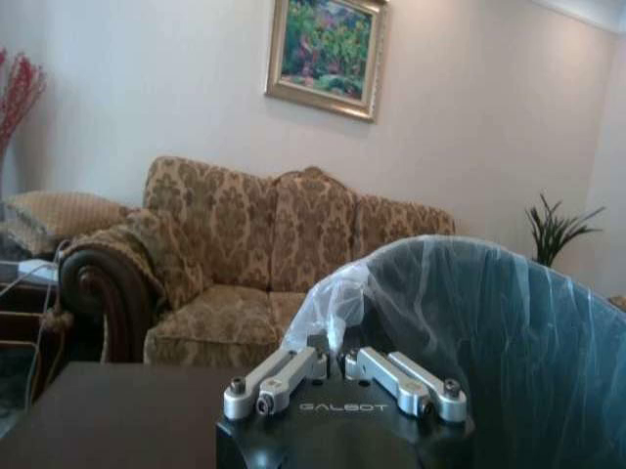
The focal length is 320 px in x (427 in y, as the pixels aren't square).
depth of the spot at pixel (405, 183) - 97.4 in
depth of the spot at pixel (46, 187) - 75.5 in
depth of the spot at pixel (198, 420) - 29.0 in
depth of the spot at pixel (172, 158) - 72.4 in
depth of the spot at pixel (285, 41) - 84.8 in
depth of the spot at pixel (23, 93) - 71.1 in
